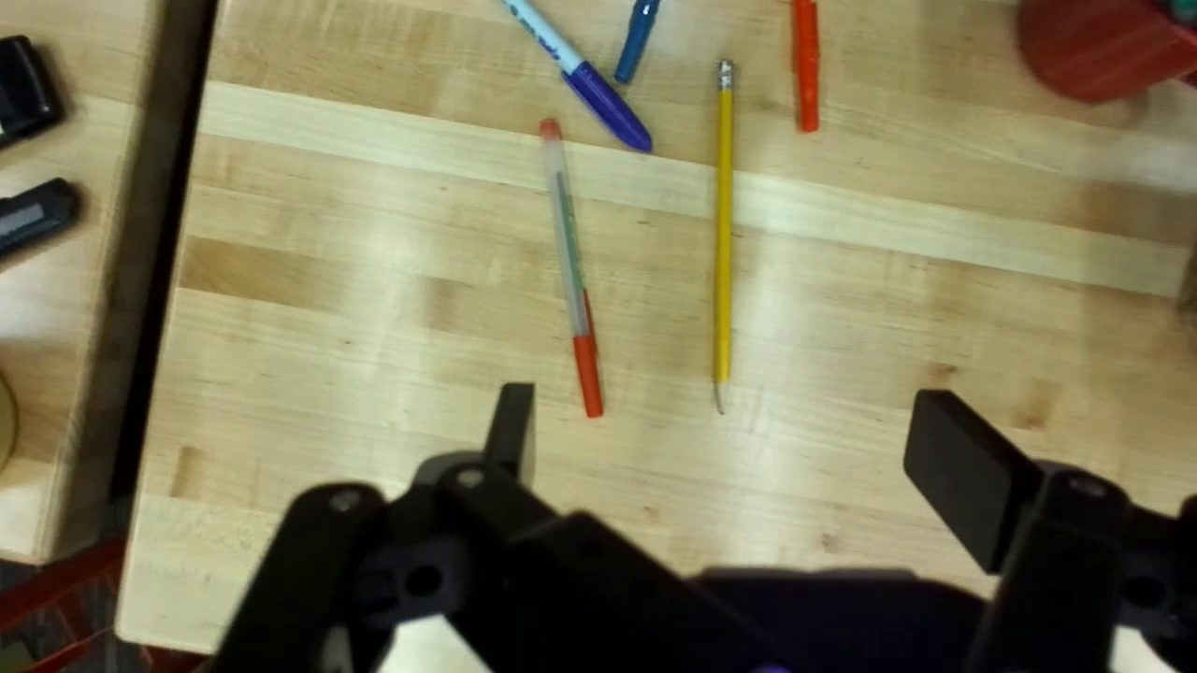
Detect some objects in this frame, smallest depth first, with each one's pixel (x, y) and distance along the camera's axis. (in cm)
1. red cup: [1085, 50]; 31.0 cm
2. blue pen: [578, 73]; 33.4 cm
3. red pen: [805, 44]; 33.7 cm
4. yellow pencil: [724, 194]; 34.0 cm
5. red pen: [579, 309]; 34.4 cm

